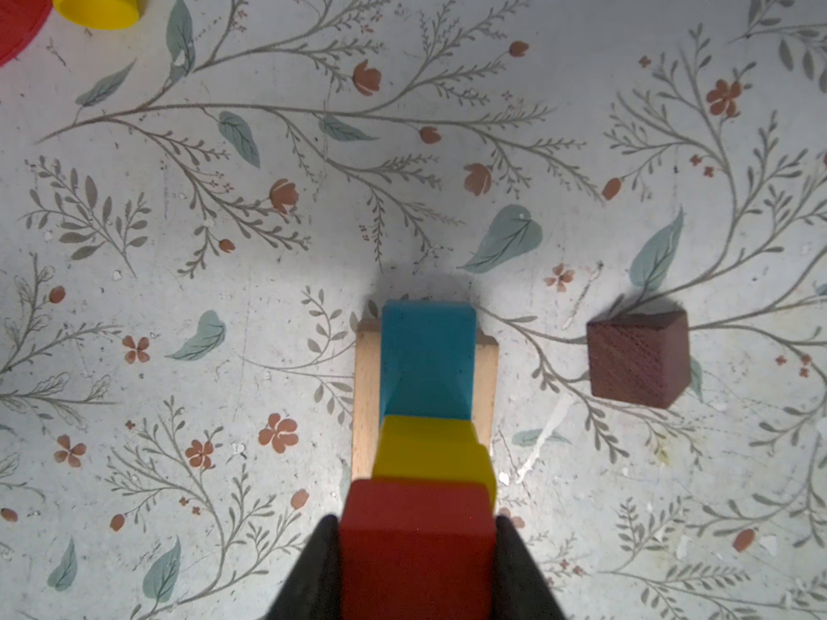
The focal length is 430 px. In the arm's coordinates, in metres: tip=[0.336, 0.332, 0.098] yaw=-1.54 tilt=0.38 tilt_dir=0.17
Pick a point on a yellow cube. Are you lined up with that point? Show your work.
Yellow cube: at (428, 449)
Spot straight below the gripper: (412, 540)
Gap right in the image ≈ 0.002 m
Gap up in the image ≈ 0.012 m
Image right, in the arm's axes = (cos(yaw), sin(yaw)) = (cos(-1.54), sin(-1.54)) = (0.031, -1.000)
Image up, in the arm's axes = (-sin(yaw), cos(yaw)) = (1.000, 0.031)
Move = gap right · image right + gap up · image up = 0.002 · (0.031, -1.000) + 0.012 · (1.000, 0.031) = (0.012, -0.002) m
Goal = tip + move = (0.336, 0.332) + (0.012, -0.002) = (0.348, 0.330) m
Distance to move = √(0.012² + (-0.002)²) = 0.012 m
Lined up (within 0.02 m)? 0.012 < 0.02, so yes
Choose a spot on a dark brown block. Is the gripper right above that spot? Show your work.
Dark brown block: at (637, 345)
Spot straight below the gripper: (412, 540)
Gap right in the image ≈ 0.080 m
Gap up in the image ≈ 0.027 m
Image right, in the arm's axes = (cos(yaw), sin(yaw)) = (cos(-1.54), sin(-1.54)) = (0.031, -1.000)
Image up, in the arm's axes = (-sin(yaw), cos(yaw)) = (1.000, 0.031)
Move = gap right · image right + gap up · image up = 0.080 · (0.031, -1.000) + 0.027 · (1.000, 0.031) = (0.029, -0.079) m
Goal = tip + move = (0.336, 0.332) + (0.029, -0.079) = (0.365, 0.253) m
Distance to move = √(0.029² + (-0.079)²) = 0.084 m
Lined up (within 0.02 m)? 0.084 ≥ 0.02, so no
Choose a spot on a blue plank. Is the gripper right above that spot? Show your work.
Blue plank: at (428, 340)
Spot straight below the gripper: (412, 540)
Gap right in the image ≈ 0.002 m
Gap up in the image ≈ 0.034 m
Image right, in the arm's axes = (cos(yaw), sin(yaw)) = (cos(-1.54), sin(-1.54)) = (0.031, -1.000)
Image up, in the arm's axes = (-sin(yaw), cos(yaw)) = (1.000, 0.031)
Move = gap right · image right + gap up · image up = 0.002 · (0.031, -1.000) + 0.034 · (1.000, 0.031) = (0.034, -0.001) m
Goal = tip + move = (0.336, 0.332) + (0.034, -0.001) = (0.370, 0.331) m
Distance to move = √(0.034² + (-0.001)²) = 0.034 m
Lined up (within 0.02 m)? 0.034 ≥ 0.02, so no
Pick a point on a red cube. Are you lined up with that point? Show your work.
Red cube: at (416, 534)
Spot straight below the gripper: (412, 540)
Gap right in the image ≈ 0.001 m
Gap up in the image ≈ 0.011 m
Image right, in the arm's axes = (cos(yaw), sin(yaw)) = (cos(-1.54), sin(-1.54)) = (0.031, -1.000)
Image up, in the arm's axes = (-sin(yaw), cos(yaw)) = (1.000, 0.031)
Move = gap right · image right + gap up · image up = 0.001 · (0.031, -1.000) + 0.011 · (1.000, 0.031) = (0.011, -0.001) m
Goal = tip + move = (0.336, 0.332) + (0.011, -0.001) = (0.347, 0.331) m
Distance to move = √(0.011² + (-0.001)²) = 0.011 m
Lined up (within 0.02 m)? 0.011 < 0.02, so yes
